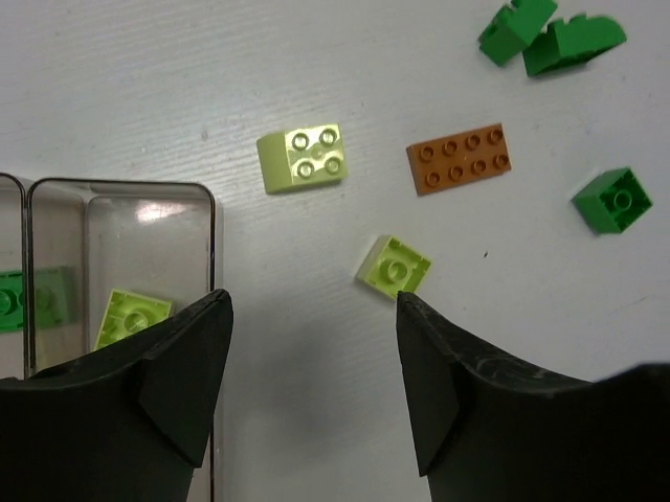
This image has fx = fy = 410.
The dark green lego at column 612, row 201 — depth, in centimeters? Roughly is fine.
Approximately 27 cm.
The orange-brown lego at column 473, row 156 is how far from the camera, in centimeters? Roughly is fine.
Approximately 26 cm.
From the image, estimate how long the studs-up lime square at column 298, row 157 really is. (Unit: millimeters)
Approximately 49 mm.
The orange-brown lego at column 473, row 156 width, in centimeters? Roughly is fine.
Approximately 3 cm.
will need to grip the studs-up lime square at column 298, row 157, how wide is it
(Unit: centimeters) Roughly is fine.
Approximately 3 cm.
